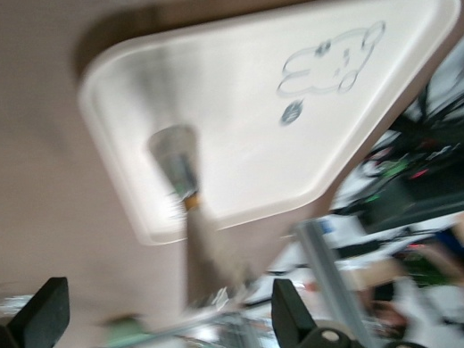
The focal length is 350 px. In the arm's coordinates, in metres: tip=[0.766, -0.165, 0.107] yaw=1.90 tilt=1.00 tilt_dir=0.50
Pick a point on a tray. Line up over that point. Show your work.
Tray: pixel (261, 74)
Spot straight below the gripper: (126, 120)
Offset right in the image ~ 0.086 m
Offset up in the image ~ 0.016 m
Image right, in the arm's axes = (cos(yaw), sin(yaw)) = (cos(1.90), sin(1.90)) = (-0.323, 0.946)
Image up, in the arm's axes = (-sin(yaw), cos(yaw)) = (-0.946, -0.323)
Move = offset right * image right + offset up * image up = 0.086 * (-0.323, 0.946) + 0.016 * (-0.946, -0.323) = (-0.043, 0.076) m
Target = tip + move = (0.766, -0.165) + (-0.043, 0.076) = (0.723, -0.089) m
Distance to move = sqrt((-0.043)**2 + 0.076**2) = 0.087 m
Lined up before moving (within 0.02 m)? 0.087 >= 0.02, so no
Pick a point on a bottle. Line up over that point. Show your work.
Bottle: pixel (176, 160)
Spot straight below the gripper: (126, 120)
Offset right in the image ~ 0.025 m
Offset up in the image ~ -0.031 m
Image right, in the arm's axes = (cos(yaw), sin(yaw)) = (cos(1.90), sin(1.90)) = (-0.323, 0.946)
Image up, in the arm's axes = (-sin(yaw), cos(yaw)) = (-0.946, -0.323)
Move = offset right * image right + offset up * image up = 0.025 * (-0.323, 0.946) + (-0.031) * (-0.946, -0.323) = (0.021, 0.034) m
Target = tip + move = (0.766, -0.165) + (0.021, 0.034) = (0.787, -0.131) m
Distance to move = sqrt(0.021**2 + 0.034**2) = 0.040 m
Lined up before moving (within 0.02 m)? 0.040 >= 0.02, so no
